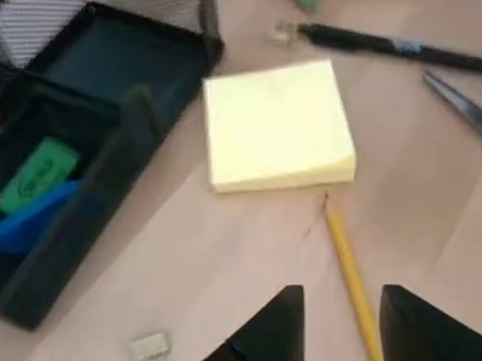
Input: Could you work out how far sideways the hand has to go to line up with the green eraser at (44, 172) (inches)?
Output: Left 5.4 in.
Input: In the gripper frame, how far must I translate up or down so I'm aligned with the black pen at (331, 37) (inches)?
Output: Up 2.7 in.
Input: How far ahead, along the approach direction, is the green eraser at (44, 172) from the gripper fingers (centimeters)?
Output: 13.6 cm.
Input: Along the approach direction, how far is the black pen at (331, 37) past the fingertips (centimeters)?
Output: 23.5 cm.
